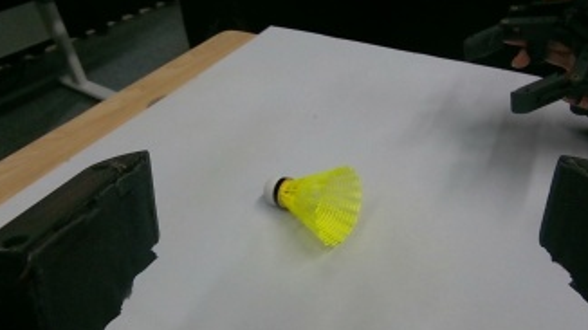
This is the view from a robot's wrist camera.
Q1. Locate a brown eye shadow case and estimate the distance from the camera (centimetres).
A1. brown eye shadow case not visible

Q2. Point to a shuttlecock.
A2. 318,201

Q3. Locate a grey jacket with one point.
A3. not in the image

